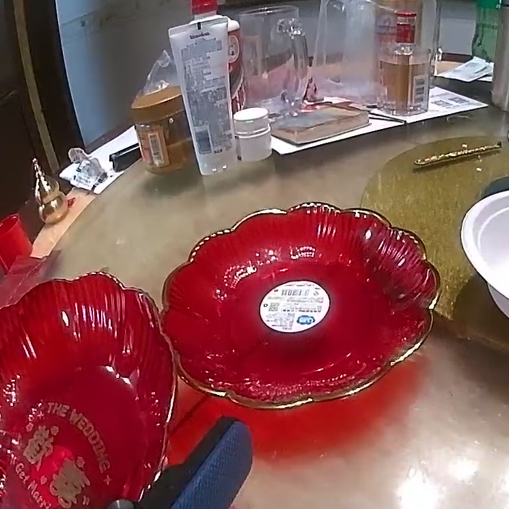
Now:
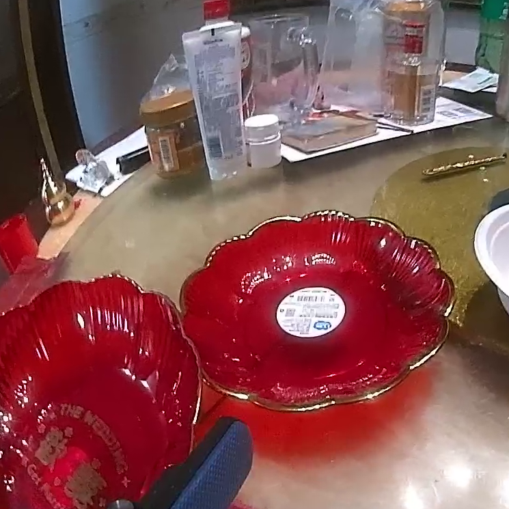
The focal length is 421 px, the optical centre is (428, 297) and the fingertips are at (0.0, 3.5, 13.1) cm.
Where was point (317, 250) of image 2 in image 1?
[302, 243]
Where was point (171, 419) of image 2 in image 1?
[150, 417]
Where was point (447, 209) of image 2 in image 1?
[439, 199]
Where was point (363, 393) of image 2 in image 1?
[343, 390]
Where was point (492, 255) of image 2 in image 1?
[480, 245]
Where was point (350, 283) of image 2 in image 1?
[335, 276]
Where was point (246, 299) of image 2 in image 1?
[230, 294]
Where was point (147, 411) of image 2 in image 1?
[129, 409]
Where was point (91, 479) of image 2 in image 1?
[76, 477]
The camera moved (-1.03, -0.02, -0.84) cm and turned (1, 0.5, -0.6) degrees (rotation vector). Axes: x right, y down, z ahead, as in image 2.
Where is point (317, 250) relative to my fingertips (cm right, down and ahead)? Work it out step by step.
Same point in image 1: (302, 243)
Lens distortion: too large to triangulate
Depth ≈ 27.7 cm
Right of the camera ≈ -7.5 cm
Down from the camera ≈ -3.2 cm
From the fingertips = (right, down, depth) - fingertips = (-7.5, -3.2, 27.7) - (0.0, 3.5, 13.1) = (-7.5, -6.7, 14.6) cm
Between the fingers? no
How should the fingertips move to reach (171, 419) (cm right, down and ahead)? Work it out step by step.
Same point in image 1: (150, 417)
Lens distortion: too large to triangulate
Depth ≈ 17.9 cm
Right of the camera ≈ -13.1 cm
Down from the camera ≈ 6.2 cm
From the fingertips = (right, down, depth) - fingertips = (-13.1, 6.2, 17.9) - (0.0, 3.5, 13.1) = (-13.1, 2.7, 4.8) cm
Between the fingers? no
